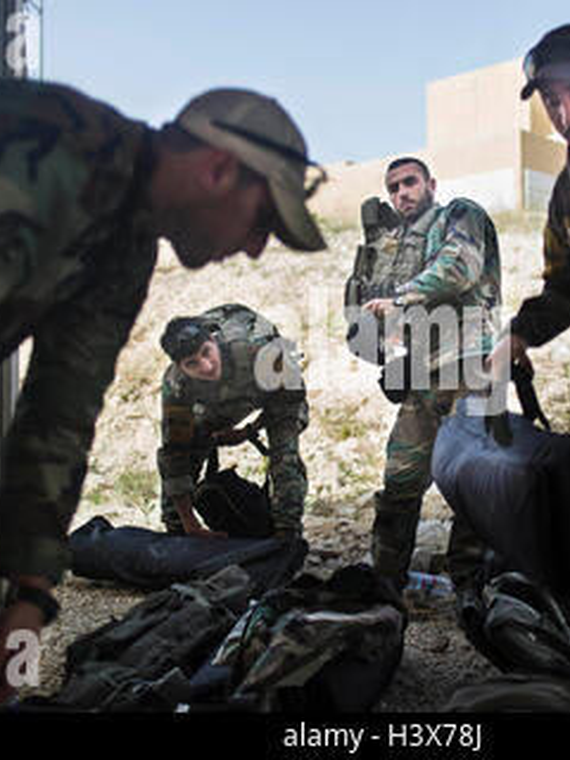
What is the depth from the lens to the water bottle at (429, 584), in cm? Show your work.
Edge pixels: (407, 581), (452, 587)
Actual size parallel to the image plane ≈ 20.1 cm
Apparent size = sqrt((452 - 407)^2 + (587 - 581)^2) = 45 px
Focal length ≈ 800 px
Depth = focal length * actual size / apparent size = 800 * 20.1 / 45 = 357.3 cm
